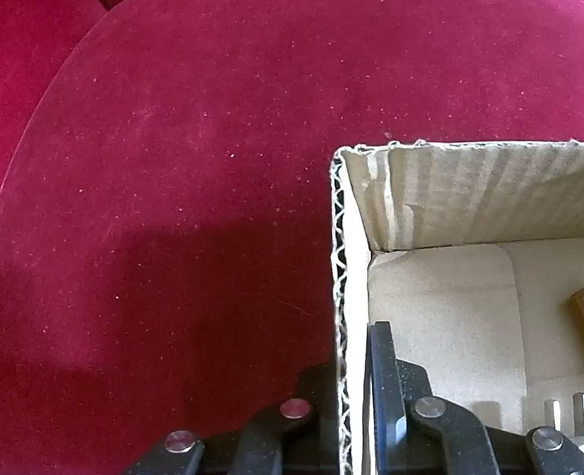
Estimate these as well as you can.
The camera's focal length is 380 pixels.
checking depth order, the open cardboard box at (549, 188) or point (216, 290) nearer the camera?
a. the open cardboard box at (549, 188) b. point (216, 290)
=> a
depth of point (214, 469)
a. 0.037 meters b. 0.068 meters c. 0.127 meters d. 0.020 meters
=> b
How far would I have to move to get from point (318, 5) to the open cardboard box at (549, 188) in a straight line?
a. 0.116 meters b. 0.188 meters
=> b
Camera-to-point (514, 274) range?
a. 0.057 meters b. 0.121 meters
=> b
